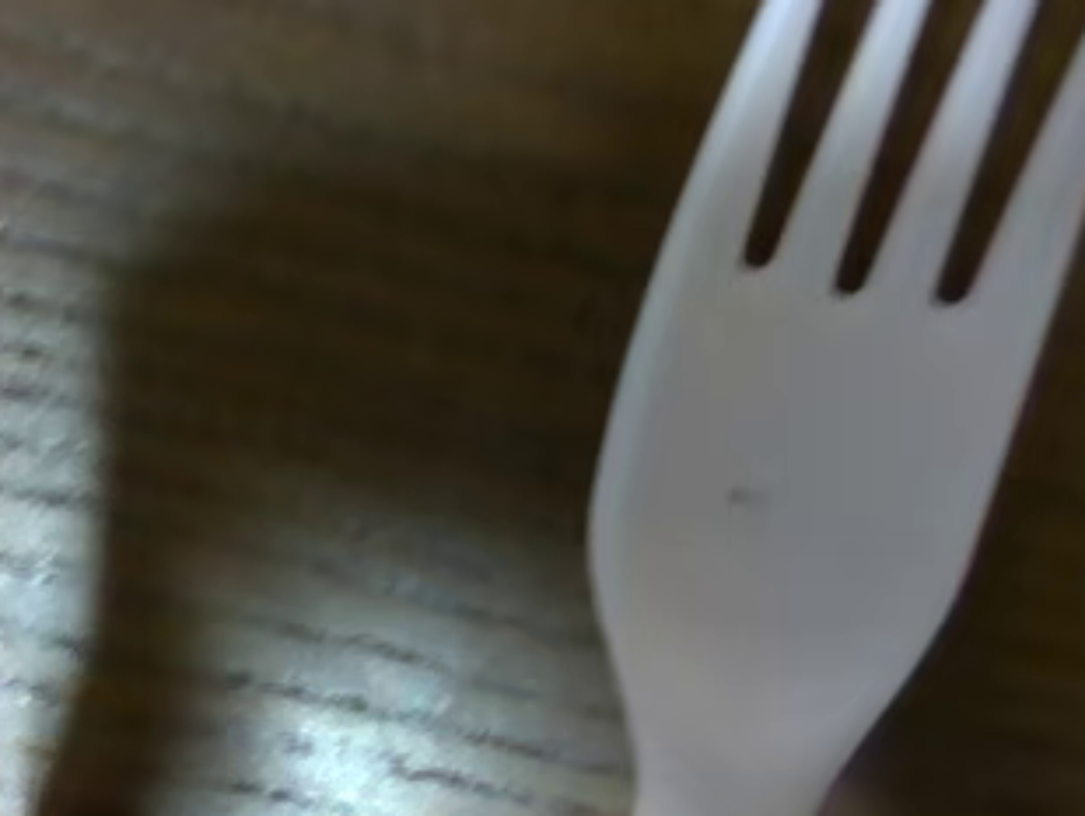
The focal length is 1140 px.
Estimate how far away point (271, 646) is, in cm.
8.8
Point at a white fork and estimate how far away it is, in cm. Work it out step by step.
Location: (817, 404)
Edges: (596, 501), (942, 616)
Size in pixels = √((942 - 596)² + (616 - 501)²) = 365 px
Real size ≈ 2.6 cm
Distance from the camera = focal length · real size / size in pixels = 1140 · 2.6 / 365 = 8.1 cm
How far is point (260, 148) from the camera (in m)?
0.073
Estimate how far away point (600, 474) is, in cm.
8.1
